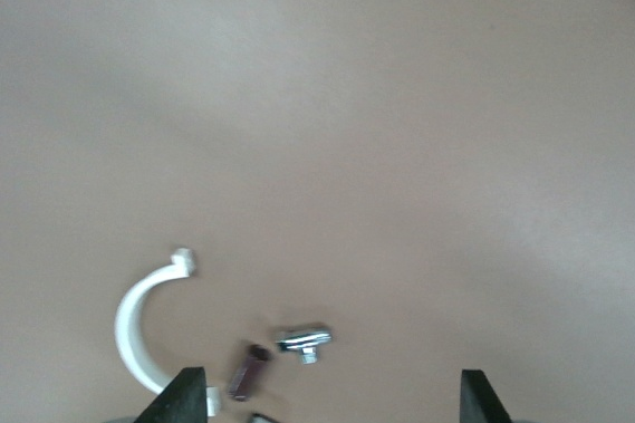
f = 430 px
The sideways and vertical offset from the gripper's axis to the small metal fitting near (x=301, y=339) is 5.7 centimetres left and 8.9 centimetres down.
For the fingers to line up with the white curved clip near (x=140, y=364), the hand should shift 24.8 centimetres left.
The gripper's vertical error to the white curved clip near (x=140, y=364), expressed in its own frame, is 12.4 centimetres down.
